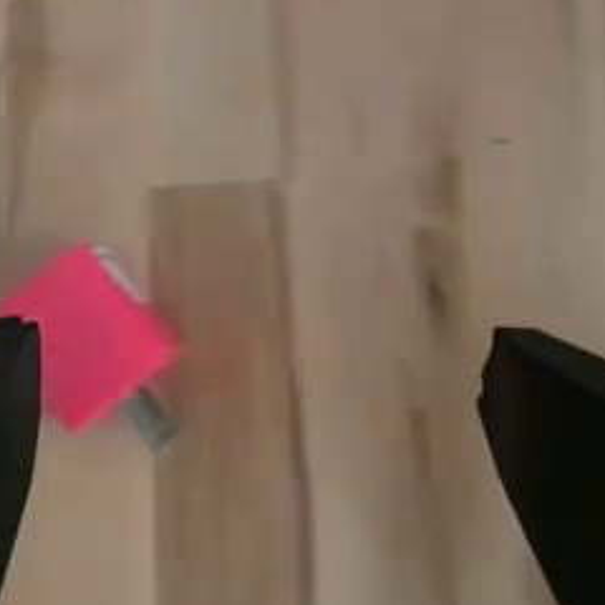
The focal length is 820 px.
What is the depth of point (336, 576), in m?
0.220
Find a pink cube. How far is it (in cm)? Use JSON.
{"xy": [84, 339], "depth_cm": 20.4}
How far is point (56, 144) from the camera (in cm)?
24.5
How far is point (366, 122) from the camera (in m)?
0.232
